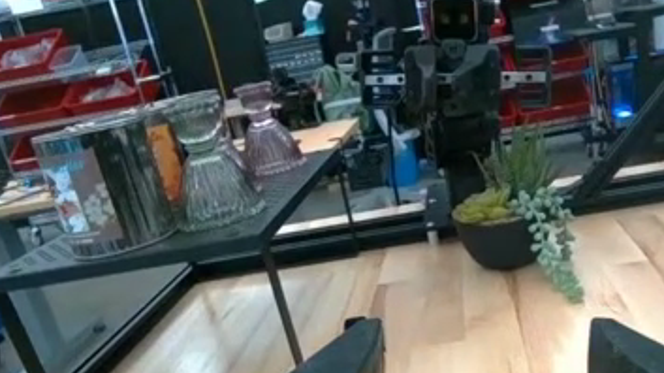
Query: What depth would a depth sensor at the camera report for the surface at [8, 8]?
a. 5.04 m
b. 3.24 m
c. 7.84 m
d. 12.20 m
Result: a. 5.04 m
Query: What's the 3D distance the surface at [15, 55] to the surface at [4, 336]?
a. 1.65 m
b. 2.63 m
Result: b. 2.63 m
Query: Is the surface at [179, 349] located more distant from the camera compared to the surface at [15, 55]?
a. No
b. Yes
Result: a. No
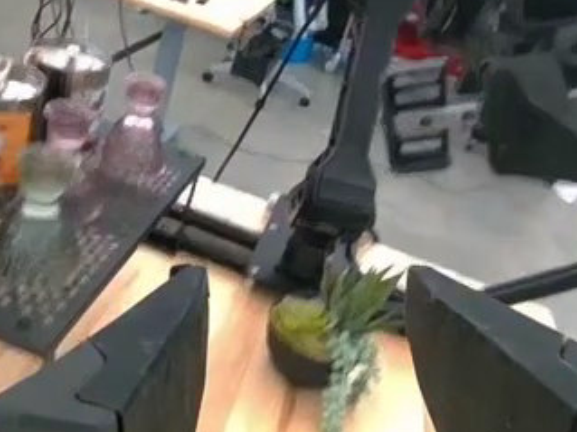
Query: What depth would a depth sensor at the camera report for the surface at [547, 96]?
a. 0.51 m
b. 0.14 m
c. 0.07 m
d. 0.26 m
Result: d. 0.26 m
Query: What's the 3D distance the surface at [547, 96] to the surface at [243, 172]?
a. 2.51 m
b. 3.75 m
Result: a. 2.51 m
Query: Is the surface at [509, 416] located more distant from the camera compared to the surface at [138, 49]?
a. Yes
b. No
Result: b. No
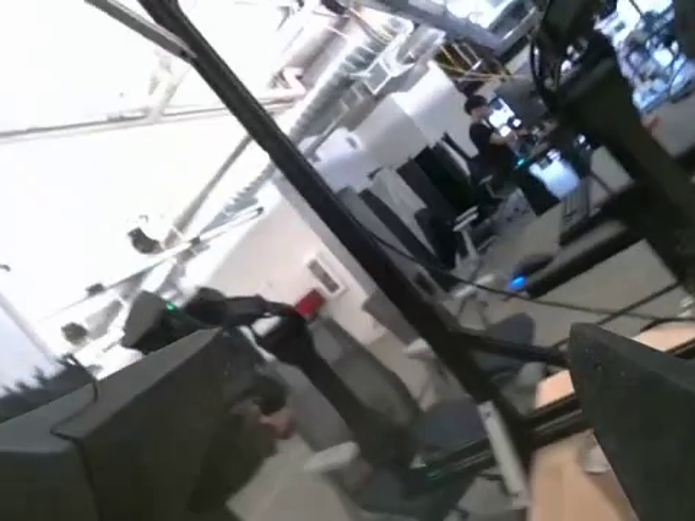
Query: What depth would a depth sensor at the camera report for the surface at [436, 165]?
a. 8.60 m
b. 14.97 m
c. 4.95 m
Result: c. 4.95 m
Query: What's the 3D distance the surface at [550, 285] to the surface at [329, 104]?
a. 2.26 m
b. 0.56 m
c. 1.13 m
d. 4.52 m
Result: d. 4.52 m
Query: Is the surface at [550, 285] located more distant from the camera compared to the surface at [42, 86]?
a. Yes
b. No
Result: b. No
